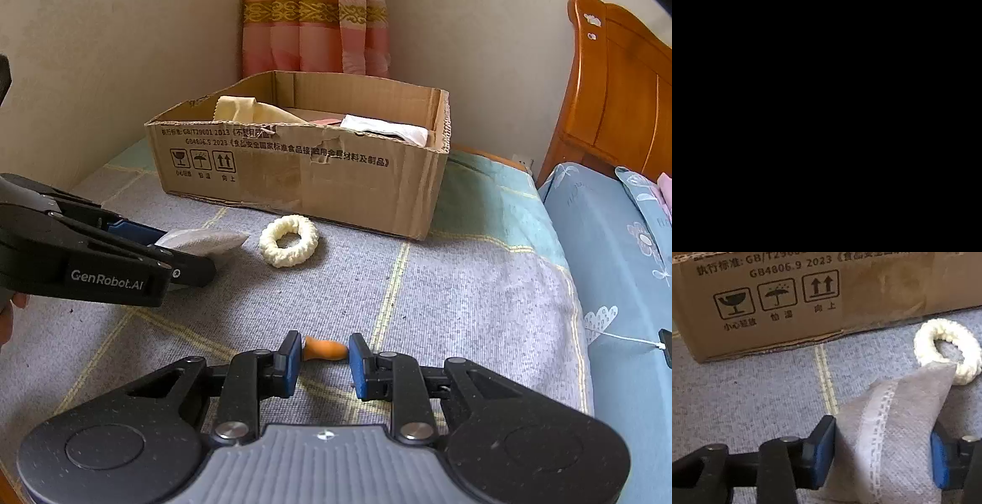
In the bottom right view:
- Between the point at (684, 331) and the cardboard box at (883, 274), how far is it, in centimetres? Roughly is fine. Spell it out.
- twelve centimetres
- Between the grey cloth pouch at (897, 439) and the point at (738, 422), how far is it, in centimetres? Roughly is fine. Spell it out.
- ten centimetres
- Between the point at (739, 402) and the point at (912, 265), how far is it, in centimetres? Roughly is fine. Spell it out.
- twelve centimetres
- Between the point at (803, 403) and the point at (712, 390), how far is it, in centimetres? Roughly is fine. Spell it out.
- six centimetres
